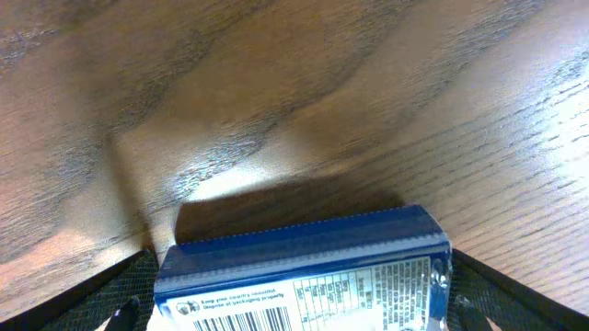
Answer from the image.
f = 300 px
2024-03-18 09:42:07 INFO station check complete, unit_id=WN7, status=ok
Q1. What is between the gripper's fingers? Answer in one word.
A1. Package

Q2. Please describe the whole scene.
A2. A blue and white package with printed text and a barcode sits at the bottom of the view, between two dark gripper fingers. Behind it is a brown wooden surface with visible grain. Light reflects off the wood, and there are shadows near the package and on the left.

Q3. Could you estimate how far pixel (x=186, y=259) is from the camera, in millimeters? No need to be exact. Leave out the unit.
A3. 84

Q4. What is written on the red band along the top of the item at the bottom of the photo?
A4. The band along the top of that item is dark blue, not red, and no writing can be seen on it.

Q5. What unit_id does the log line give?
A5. The unit_id is WN7.

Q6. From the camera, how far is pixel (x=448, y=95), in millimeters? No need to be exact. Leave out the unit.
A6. 79

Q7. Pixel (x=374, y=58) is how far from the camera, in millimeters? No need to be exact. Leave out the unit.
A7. 73

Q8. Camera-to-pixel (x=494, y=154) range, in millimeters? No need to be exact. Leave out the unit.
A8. 88

